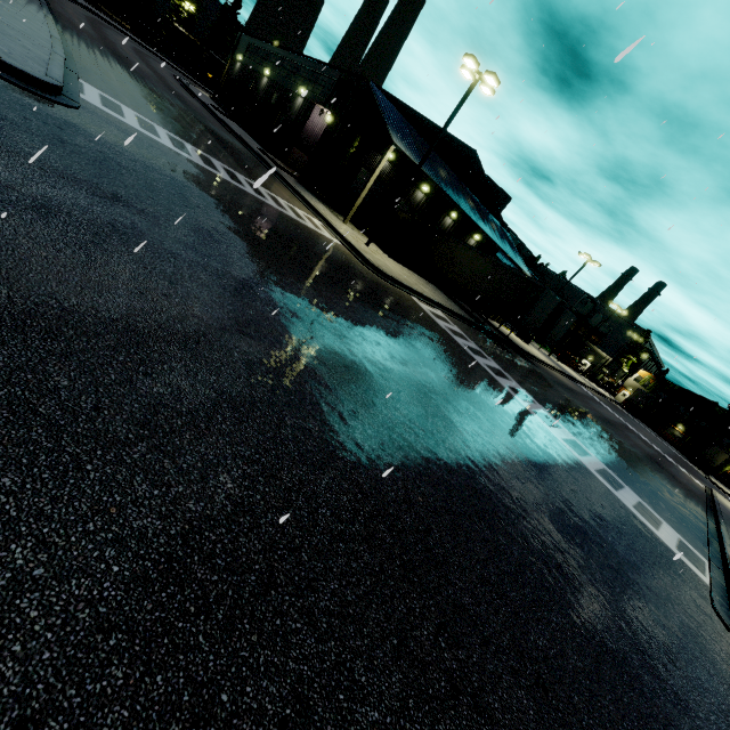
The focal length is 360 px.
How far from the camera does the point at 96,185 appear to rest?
640 cm

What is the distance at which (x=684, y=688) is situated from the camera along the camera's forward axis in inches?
199

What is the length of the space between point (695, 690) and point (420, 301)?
15744 millimetres

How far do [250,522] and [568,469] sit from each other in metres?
10.1

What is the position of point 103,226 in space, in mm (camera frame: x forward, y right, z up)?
(5422, -3889, 2059)

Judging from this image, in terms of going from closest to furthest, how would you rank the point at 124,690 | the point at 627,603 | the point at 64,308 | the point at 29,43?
the point at 124,690
the point at 64,308
the point at 627,603
the point at 29,43

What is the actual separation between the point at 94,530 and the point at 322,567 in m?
1.71

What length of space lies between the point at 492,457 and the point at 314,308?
4967 millimetres

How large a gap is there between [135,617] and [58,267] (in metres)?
3.87

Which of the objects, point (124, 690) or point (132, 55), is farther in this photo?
point (132, 55)

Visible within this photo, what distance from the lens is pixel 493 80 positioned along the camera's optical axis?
17219 millimetres

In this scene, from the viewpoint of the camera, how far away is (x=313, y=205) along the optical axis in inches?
827

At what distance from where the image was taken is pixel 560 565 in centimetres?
568

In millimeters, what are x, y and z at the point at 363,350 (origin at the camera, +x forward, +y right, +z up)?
(7934, -37, 310)

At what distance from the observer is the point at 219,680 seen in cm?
212

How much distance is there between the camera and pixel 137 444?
2988 millimetres

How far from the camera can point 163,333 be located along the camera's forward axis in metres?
4.30

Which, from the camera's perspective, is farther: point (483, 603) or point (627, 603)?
point (627, 603)

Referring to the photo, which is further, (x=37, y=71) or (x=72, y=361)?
(x=37, y=71)

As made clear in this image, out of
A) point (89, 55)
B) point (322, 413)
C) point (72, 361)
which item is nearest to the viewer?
point (72, 361)

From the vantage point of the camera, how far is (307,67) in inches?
1189

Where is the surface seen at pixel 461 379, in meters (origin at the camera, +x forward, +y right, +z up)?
(11.15, 2.94, -0.44)

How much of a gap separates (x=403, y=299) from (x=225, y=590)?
574 inches
